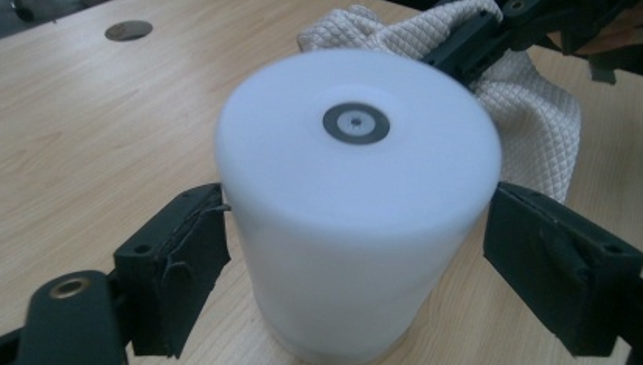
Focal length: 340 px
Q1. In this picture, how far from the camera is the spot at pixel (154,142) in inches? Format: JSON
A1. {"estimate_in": 10.2}

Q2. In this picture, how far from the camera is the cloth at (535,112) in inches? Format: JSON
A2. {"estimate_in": 5.4}

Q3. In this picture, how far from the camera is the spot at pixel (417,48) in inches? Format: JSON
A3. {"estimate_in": 5.4}

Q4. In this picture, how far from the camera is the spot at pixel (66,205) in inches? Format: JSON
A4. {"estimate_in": 8.6}

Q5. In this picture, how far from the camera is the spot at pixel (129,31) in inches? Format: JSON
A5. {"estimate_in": 14.5}

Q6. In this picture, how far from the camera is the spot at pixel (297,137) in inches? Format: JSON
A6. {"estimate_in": 3.1}

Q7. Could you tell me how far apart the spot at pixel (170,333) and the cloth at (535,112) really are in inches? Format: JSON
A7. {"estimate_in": 5.9}

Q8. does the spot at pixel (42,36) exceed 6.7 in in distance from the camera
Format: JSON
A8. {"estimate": true}

